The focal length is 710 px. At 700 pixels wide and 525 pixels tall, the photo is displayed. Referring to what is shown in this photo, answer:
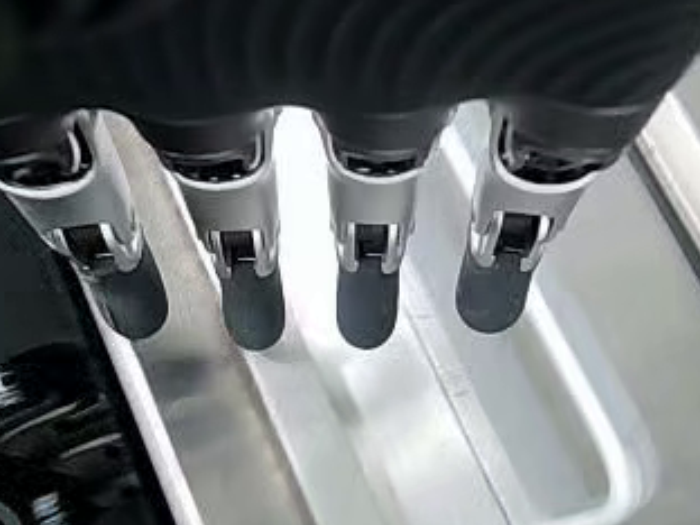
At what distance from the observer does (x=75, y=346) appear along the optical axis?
0.488 feet

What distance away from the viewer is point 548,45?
0.227 ft

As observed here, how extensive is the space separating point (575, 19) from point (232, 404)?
11.1 centimetres

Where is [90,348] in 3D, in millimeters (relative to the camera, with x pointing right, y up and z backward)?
(-56, -19, -150)

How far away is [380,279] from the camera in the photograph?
139 millimetres

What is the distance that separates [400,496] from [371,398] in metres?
0.023

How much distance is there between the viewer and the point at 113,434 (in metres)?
0.140

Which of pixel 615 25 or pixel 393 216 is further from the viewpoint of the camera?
pixel 393 216

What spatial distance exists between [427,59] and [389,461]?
0.113m

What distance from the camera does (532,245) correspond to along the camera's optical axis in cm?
13.3

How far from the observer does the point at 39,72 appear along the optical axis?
6.6 centimetres

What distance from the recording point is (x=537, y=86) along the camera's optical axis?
0.075m

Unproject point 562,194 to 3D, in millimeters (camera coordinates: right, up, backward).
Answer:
(35, 11, -120)

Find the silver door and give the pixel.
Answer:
(544, 461)

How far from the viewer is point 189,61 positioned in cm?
6.7

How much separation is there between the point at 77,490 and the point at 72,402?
18 mm

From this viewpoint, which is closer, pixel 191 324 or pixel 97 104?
pixel 97 104

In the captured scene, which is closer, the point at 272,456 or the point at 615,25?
the point at 615,25
